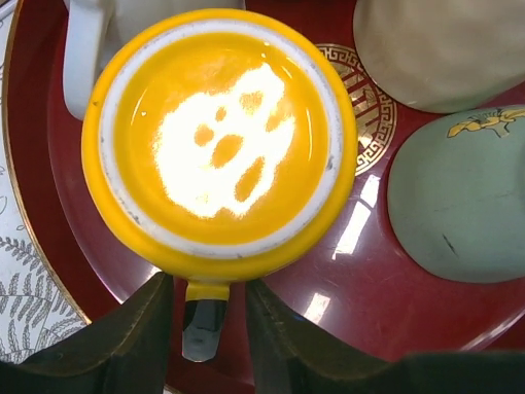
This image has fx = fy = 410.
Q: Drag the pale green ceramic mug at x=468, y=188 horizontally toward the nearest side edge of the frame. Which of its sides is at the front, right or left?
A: right
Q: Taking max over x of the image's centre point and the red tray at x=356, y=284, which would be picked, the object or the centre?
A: the object
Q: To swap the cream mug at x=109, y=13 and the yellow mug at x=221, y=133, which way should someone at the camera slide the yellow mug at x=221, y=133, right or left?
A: left
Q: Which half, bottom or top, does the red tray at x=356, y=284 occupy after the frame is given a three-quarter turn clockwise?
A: top
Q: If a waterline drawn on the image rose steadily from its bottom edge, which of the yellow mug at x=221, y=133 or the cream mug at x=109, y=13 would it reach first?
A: the yellow mug
